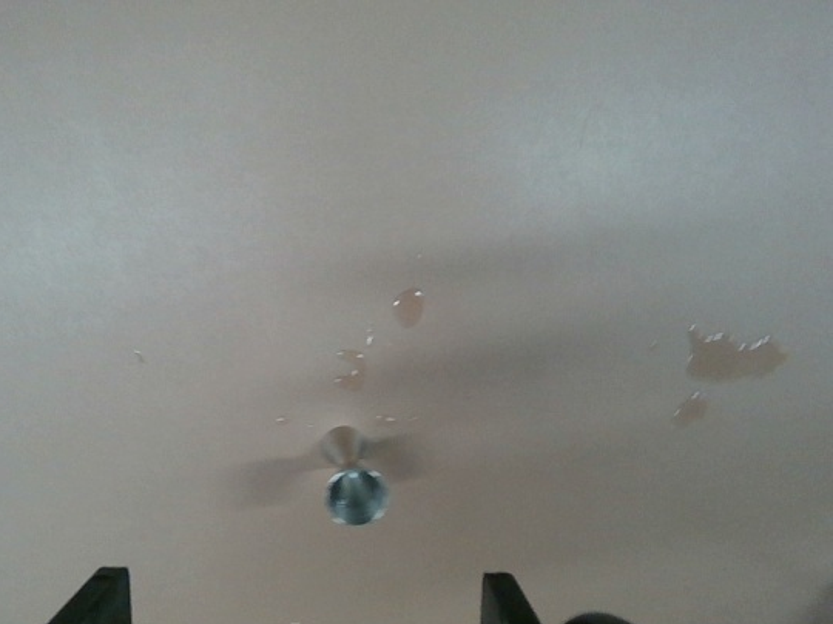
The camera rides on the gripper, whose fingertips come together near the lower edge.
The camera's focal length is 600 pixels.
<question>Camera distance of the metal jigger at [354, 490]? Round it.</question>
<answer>47 cm.</answer>
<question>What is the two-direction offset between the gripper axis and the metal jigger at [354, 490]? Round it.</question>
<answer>Right 2 cm, down 5 cm.</answer>
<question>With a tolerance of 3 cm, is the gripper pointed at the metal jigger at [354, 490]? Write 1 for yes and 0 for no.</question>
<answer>0</answer>
